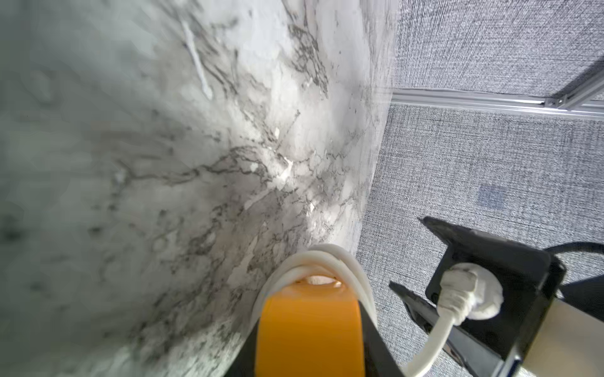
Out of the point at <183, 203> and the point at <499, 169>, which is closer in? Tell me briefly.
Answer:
The point at <183, 203>, I think.
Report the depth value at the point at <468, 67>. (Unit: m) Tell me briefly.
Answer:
Roughly 0.555 m from the viewpoint.
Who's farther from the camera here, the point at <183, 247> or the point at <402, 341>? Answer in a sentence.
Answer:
The point at <402, 341> is the more distant one.
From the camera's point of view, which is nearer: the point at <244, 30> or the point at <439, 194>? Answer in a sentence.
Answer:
That would be the point at <244, 30>.
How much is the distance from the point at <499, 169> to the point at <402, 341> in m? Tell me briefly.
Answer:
0.578 m
